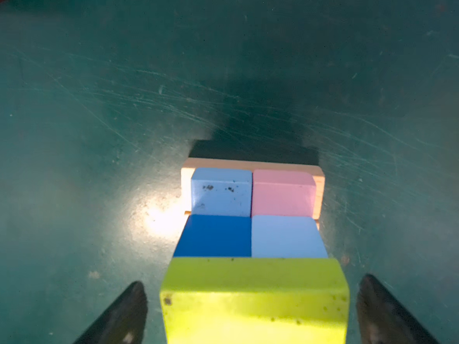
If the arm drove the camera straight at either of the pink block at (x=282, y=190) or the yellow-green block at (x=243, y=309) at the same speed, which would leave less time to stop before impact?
The yellow-green block
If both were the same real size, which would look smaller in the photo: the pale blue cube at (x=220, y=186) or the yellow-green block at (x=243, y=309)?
The pale blue cube
